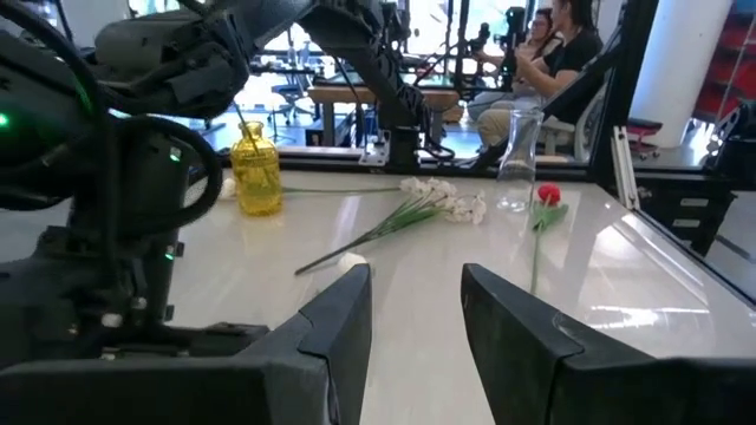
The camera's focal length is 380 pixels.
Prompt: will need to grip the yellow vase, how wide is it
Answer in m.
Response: 0.061 m.

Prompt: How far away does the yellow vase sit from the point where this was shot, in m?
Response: 0.518 m.

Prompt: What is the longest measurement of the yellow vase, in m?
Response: 0.128 m.

